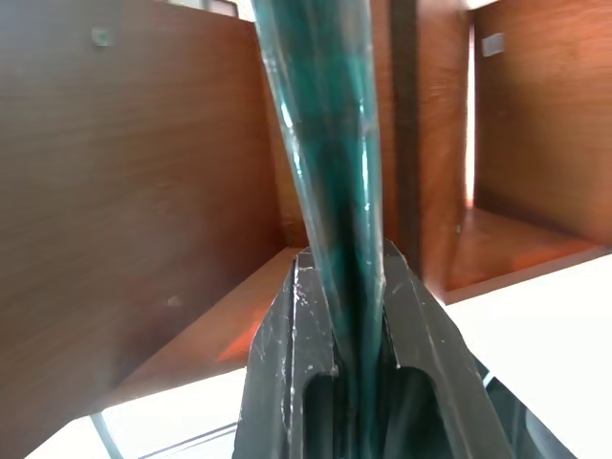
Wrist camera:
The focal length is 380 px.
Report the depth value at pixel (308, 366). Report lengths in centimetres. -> Somewhere near 6.0 cm.
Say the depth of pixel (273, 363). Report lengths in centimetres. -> Close to 6.1 cm.
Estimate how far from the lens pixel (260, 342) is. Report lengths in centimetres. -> It's about 6.5 cm away.
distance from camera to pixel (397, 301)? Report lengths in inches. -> About 2.7 in.
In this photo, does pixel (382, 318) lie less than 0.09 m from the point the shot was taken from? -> yes
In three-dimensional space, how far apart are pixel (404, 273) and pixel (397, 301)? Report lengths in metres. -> ~0.009 m
